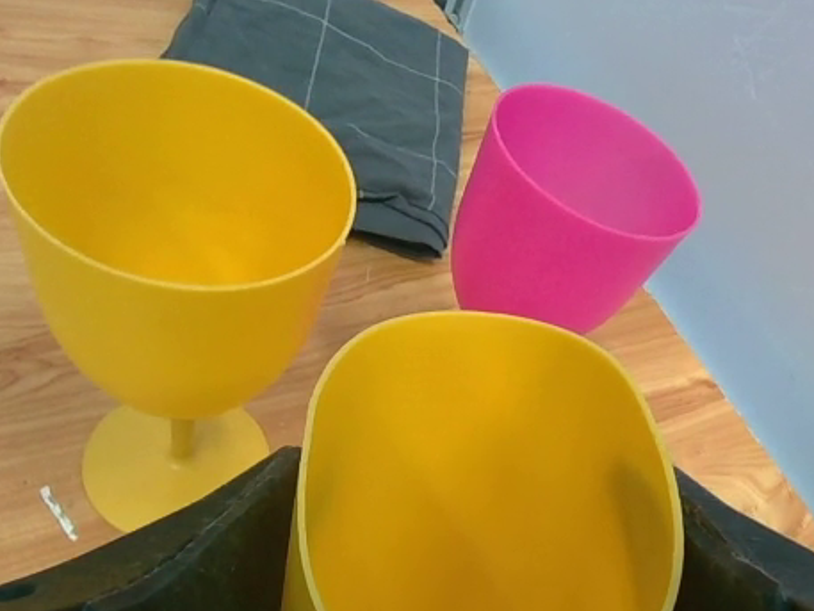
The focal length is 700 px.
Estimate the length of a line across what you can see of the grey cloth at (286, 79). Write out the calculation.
Actual size ≈ 18.4 cm
Edge pixels: (178, 28), (459, 160)
Apparent size = √((459 - 178)² + (160 - 28)²) = 310 px
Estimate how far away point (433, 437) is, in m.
0.16
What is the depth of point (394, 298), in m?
0.40
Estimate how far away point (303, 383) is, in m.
0.34
